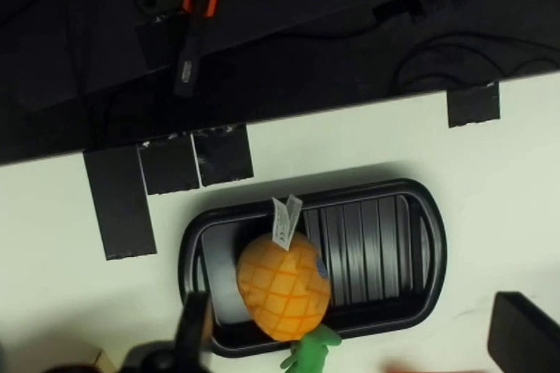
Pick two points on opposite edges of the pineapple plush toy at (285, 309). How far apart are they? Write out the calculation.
Physical size ≈ 7.2 cm
Edge pixels: (255, 322), (330, 292)
Size in the image = √((330 − 255)² + (322 − 292)²) = 81 px
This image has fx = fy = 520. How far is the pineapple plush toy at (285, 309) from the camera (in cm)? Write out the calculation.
Distance = focal length × physical size / size in the image = 520 × 7.2 / 81 = 46.2 cm
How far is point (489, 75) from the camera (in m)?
1.281
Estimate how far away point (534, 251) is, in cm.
54.3
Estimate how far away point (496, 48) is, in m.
1.264
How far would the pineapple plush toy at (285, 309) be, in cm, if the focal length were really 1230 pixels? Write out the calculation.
Distance = focal length × physical size / size in the image = 1230 × 7.2 / 81 = 109.3 cm
